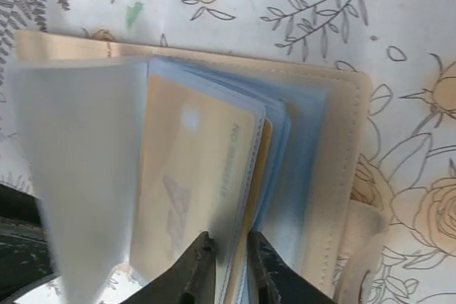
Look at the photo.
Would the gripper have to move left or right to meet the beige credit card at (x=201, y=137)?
Left!
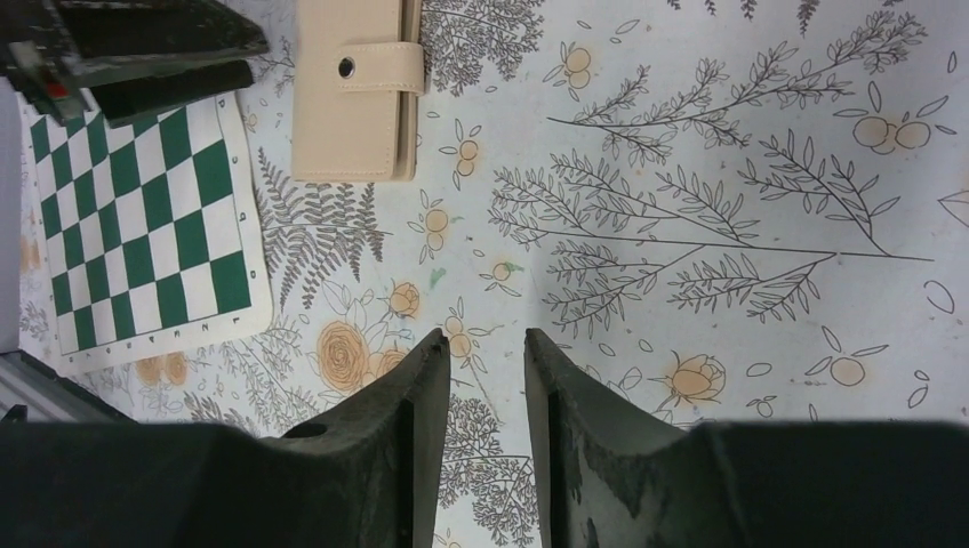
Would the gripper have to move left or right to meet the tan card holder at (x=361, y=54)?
Left!
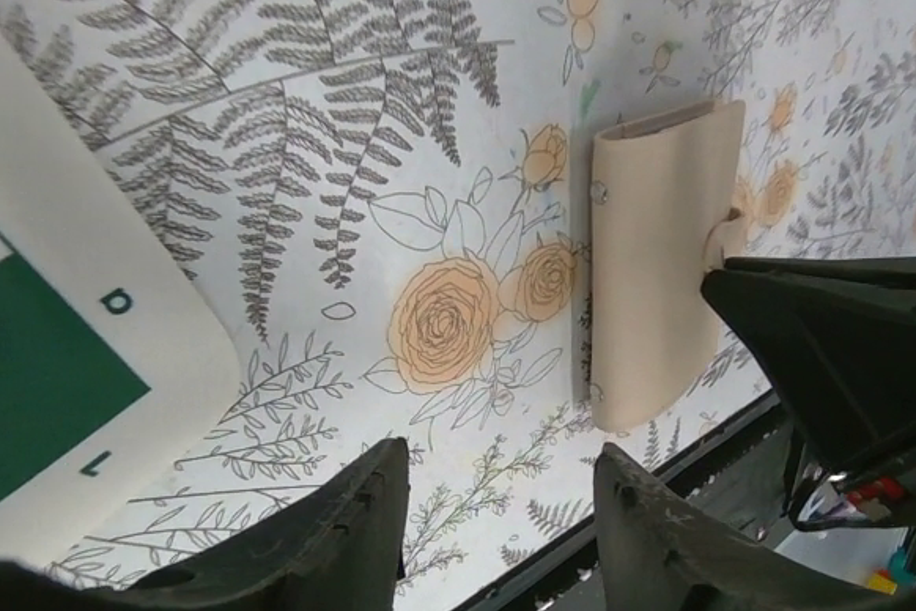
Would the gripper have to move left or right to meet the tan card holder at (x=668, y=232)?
Right!
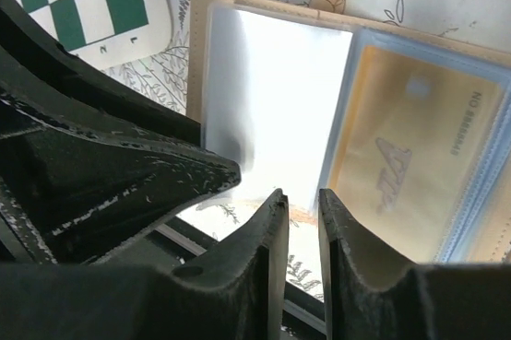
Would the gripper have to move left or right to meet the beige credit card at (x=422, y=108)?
Right!
